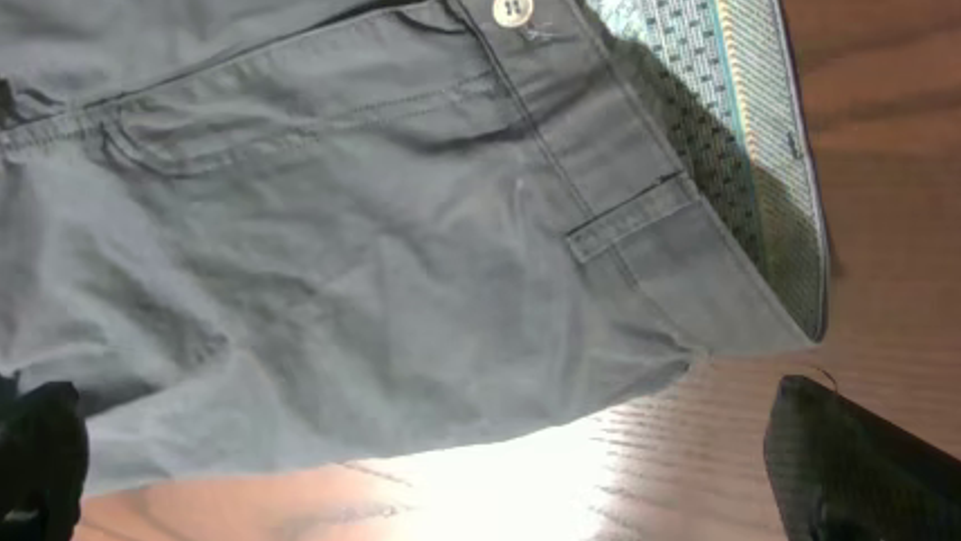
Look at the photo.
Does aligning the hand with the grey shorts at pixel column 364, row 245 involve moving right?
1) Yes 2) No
2
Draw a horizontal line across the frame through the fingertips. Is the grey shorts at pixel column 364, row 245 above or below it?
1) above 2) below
1
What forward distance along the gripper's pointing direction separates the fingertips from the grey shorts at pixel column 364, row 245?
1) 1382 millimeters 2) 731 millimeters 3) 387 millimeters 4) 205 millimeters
4
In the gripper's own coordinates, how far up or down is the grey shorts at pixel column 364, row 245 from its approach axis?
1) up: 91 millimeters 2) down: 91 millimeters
2
